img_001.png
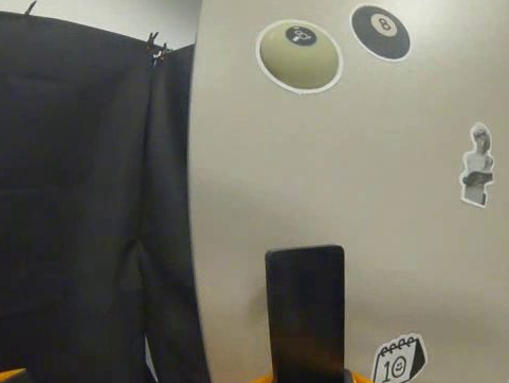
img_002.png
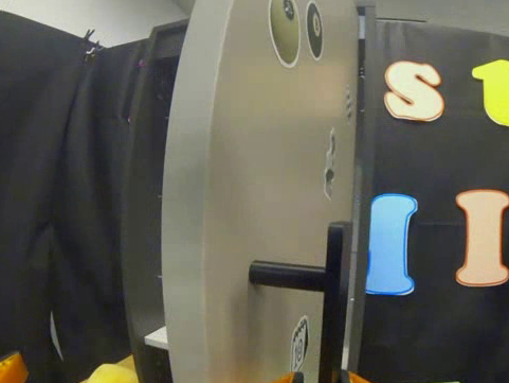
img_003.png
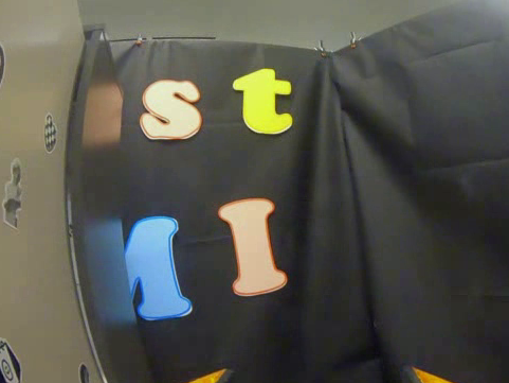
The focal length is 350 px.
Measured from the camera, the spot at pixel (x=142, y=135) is 33.0 inches away.
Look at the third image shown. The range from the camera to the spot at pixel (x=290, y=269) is 34.3 inches.
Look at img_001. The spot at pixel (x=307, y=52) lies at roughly 6.2 inches from the camera.
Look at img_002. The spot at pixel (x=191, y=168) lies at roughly 4.0 inches from the camera.
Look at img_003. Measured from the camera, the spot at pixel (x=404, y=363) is 27.5 inches away.
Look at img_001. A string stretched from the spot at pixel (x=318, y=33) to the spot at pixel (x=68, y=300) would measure 28.5 inches.
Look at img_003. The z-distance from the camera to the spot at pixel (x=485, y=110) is 23.7 inches.
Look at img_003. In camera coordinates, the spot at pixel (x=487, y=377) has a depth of 20.2 inches.
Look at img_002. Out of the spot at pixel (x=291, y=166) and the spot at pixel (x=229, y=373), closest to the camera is the spot at pixel (x=229, y=373).
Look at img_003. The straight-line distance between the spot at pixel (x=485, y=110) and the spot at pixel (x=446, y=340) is 24.2 inches.
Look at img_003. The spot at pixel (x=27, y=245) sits 9.7 inches from the camera.
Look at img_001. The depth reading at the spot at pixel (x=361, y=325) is 6.2 inches.
